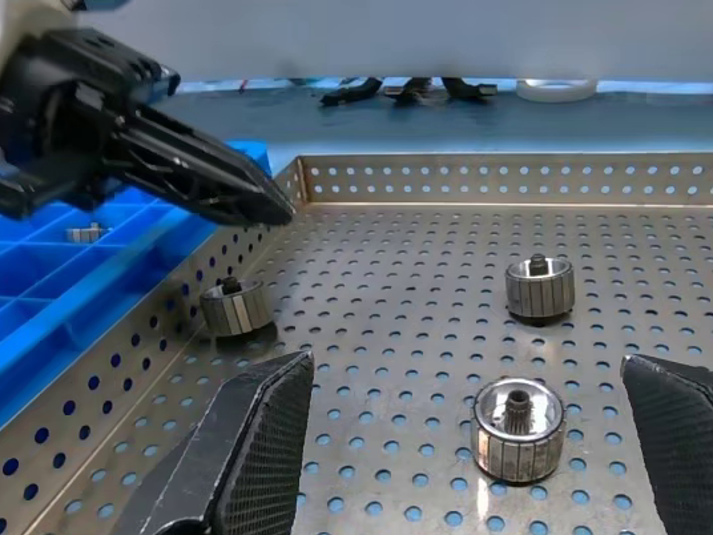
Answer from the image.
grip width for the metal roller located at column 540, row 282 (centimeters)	3.5
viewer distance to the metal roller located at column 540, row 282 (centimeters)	26.8
